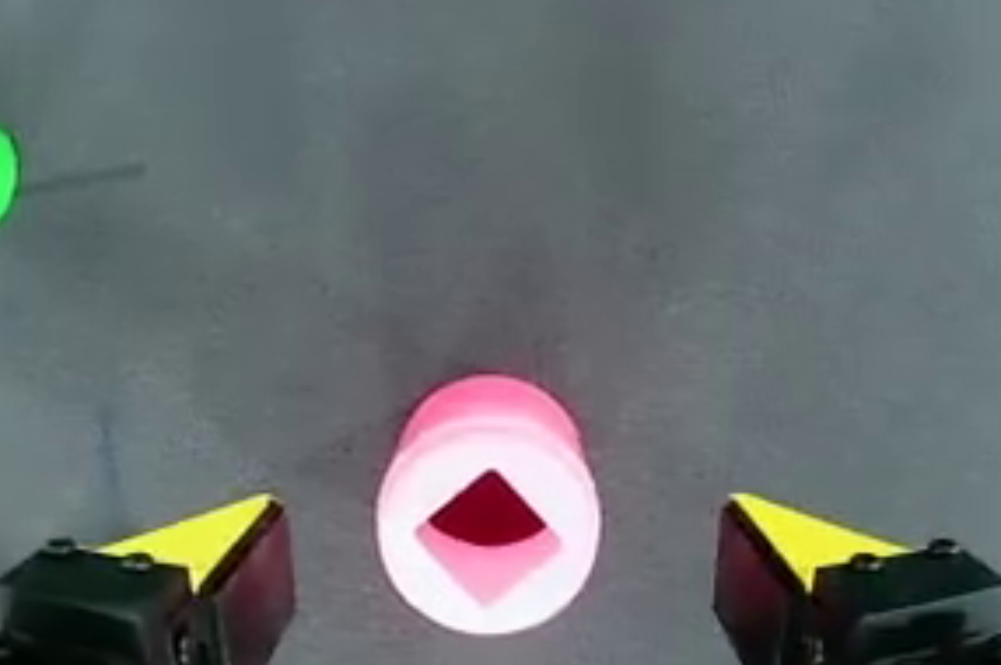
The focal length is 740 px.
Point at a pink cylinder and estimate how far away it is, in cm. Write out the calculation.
Position in the image: (488, 512)
Endpoints: (379, 504), (596, 504)
Apparent size = 596 - 379 = 217 px
Real size ≈ 3.2 cm
Depth = focal length * real size / apparent size = 740 * 3.2 / 217 = 10.9 cm
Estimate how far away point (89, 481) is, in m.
0.16
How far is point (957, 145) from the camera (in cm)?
17.3
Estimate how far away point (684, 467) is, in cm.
16.3
